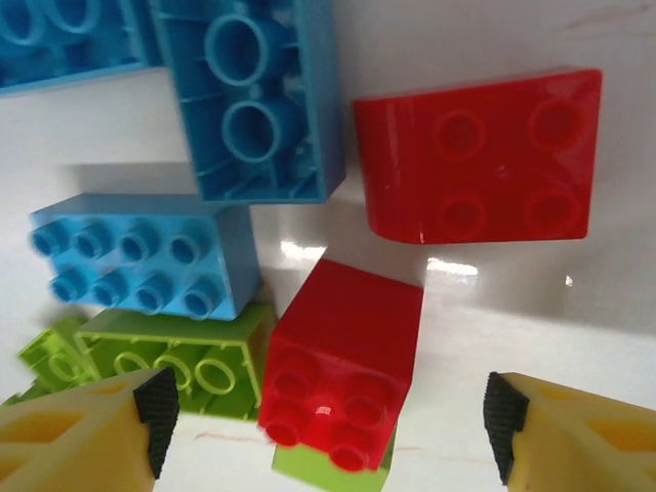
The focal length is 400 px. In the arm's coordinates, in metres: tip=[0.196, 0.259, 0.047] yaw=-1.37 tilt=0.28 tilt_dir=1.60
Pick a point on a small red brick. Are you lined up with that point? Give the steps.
Small red brick: at (343, 360)
Spot straight below the gripper: (331, 390)
Error right in the image ≈ 0.004 m
Error up in the image ≈ 0.013 m
Image right, in the arm's axes = (cos(yaw), sin(yaw)) = (cos(-1.37), sin(-1.37)) = (0.199, -0.980)
Image up, in the arm's axes = (-sin(yaw), cos(yaw)) = (0.980, 0.199)
Move = error right * image right + error up * image up = 0.004 * (0.199, -0.980) + 0.013 * (0.980, 0.199) = (0.014, -0.001) m
Goal = tip + move = (0.196, 0.259) + (0.014, -0.001) = (0.210, 0.258) m
Length of the move = sqrt(0.014^2 + (-0.001)^2) = 0.014 m
Lined up (within 0.02 m)? 0.014 < 0.02, so yes
